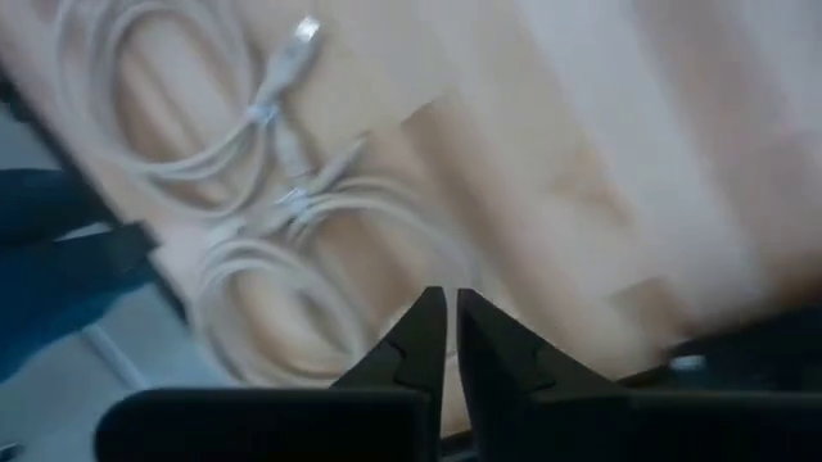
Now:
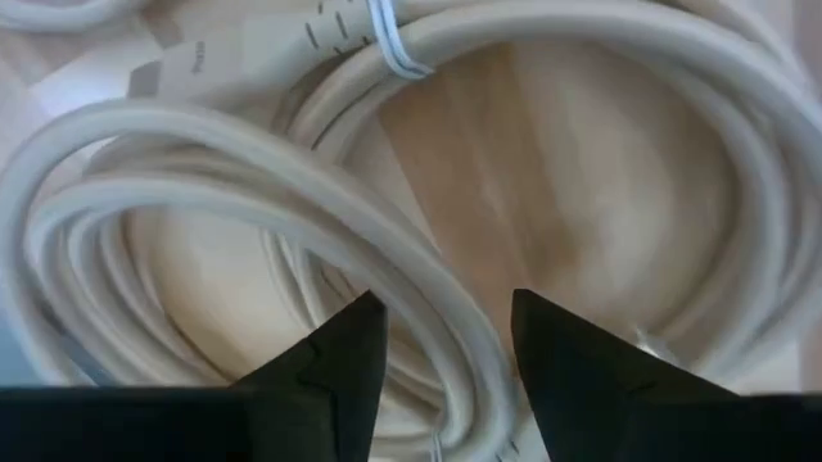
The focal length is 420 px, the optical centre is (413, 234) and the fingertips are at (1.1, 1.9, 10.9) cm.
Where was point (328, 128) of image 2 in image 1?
[296, 238]
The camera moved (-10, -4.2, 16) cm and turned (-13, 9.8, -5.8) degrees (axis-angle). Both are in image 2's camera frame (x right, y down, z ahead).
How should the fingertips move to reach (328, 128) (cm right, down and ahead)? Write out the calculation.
Same point in image 1: (296, 238)
Lens distortion: small
With the camera's turn undone = (296, 238) rotated by (13, -9.8, 5.8) degrees = (214, 121)
Parallax in x = 214 - 328 = -114 px
Pixels from centre = 214 - 413 = -199 px
Depth = (focal length * move right - pixels from centre * move ahead) / parallax = (420 * (-10) - (-199) * 16) / (-114) = (-4200 - (-3184)) / (-114) = -1016 / (-114) = 8.9 cm
Right of the camera = (x - centre x) * depth / focal length = (328 - 413) * 8.9 / 420 = -1.8 cm
Down from the camera = (y - centre y) * depth / focal length = (128 - 234) * 8.9 / 420 = -2.2 cm
From the fingertips = (right, down, depth) - fingertips = (-1.8, -2.2, 8.9) - (1.1, 1.9, 10.9) = (-2.9, -4.1, -2.0) cm
Between the fingers? no
